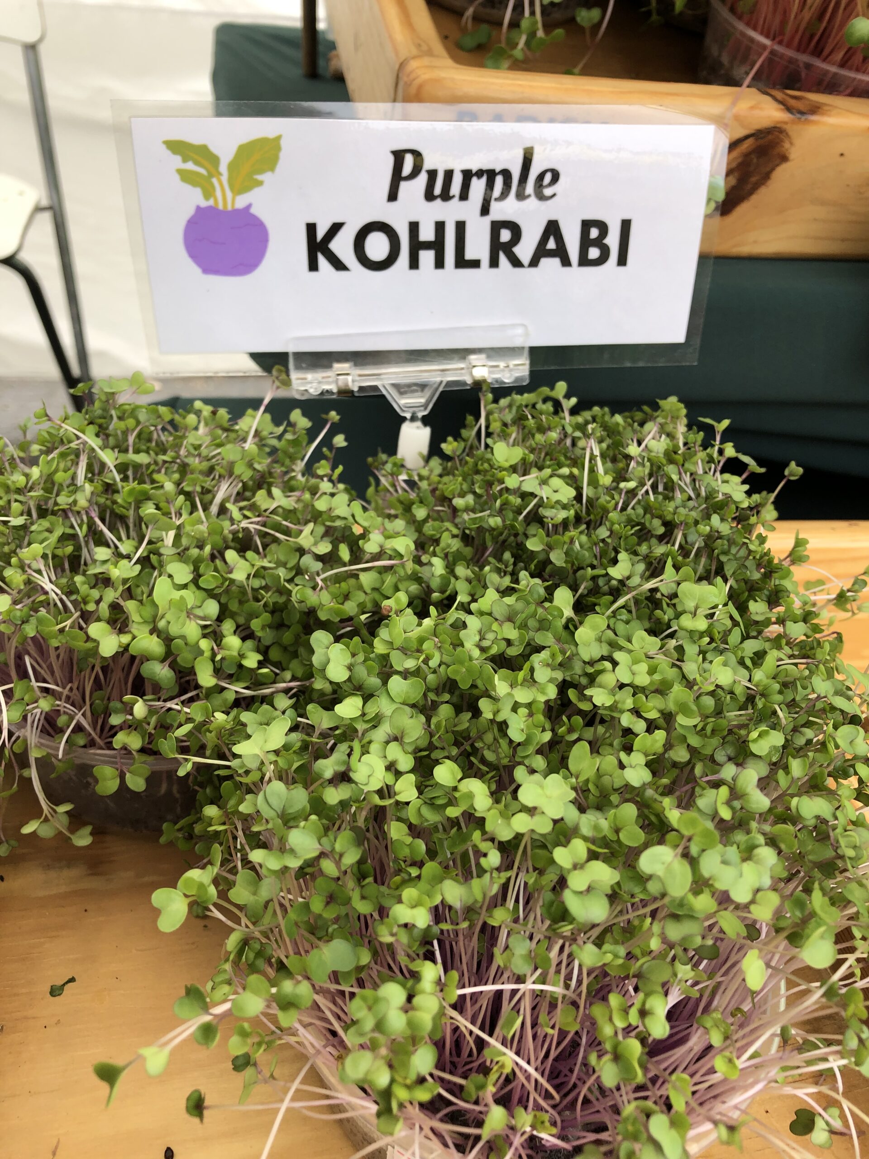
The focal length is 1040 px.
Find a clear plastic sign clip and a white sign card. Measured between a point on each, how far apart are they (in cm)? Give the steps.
Clear plastic sign clip: pixel (408, 370), depth ≈ 35.6 cm
White sign card: pixel (418, 227), depth ≈ 33.3 cm
Offset in the image plane ≈ 4.1 cm
Depth offset = 35.6 − 33.3 = 2.3 cm
Total distance = √(offset in the image plane² + depth offset²) = √(4.1² + 2.3²) = 4.7 cm
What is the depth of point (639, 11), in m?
0.460
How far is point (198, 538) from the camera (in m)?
0.289
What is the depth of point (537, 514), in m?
0.328
